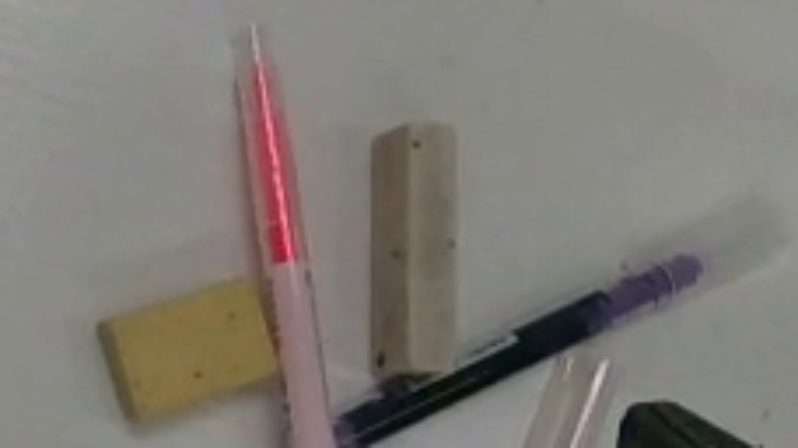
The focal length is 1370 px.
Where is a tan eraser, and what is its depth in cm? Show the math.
Position in the image: (414, 246)
Endpoints: (414, 124), (414, 376)
Size in the image = 376 - 124 = 252 px
True size ≈ 5.4 cm
Distance = focal length * true size / size in the image = 1370 * 5.4 / 252 = 29.4 cm
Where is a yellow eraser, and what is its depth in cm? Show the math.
Position in the image: (190, 351)
Endpoints: (109, 377), (266, 327)
Size in the image = sqrt((266 - 109)^2 + (377 - 327)^2) = 165 px
True size ≈ 3.4 cm
Distance = focal length * true size / size in the image = 1370 * 3.4 / 165 = 28.2 cm
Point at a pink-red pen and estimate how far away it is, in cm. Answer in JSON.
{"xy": [299, 418], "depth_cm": 28.5}
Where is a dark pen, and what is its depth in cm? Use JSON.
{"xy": [523, 351], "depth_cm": 31.4}
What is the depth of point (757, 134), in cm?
35.0
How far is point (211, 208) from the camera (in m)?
0.297
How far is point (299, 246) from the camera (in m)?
0.292
